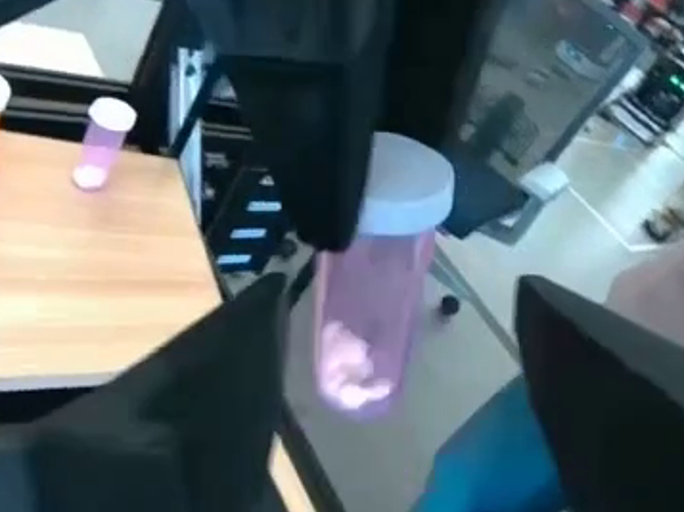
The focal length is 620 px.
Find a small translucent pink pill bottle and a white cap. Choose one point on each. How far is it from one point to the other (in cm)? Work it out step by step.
Small translucent pink pill bottle: pixel (370, 279), depth ≈ 12.4 cm
White cap: pixel (409, 192), depth ≈ 11.3 cm
Offset in the image plane ≈ 1.8 cm
Depth offset = 12.4 - 11.3 = 1.1 cm
Distance = sqrt(offset in the image plane^2 + depth offset^2) = sqrt(1.8^2 + 1.1^2) = 2.1 cm
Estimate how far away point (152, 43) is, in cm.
51.7
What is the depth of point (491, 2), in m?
0.122
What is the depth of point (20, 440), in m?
0.035
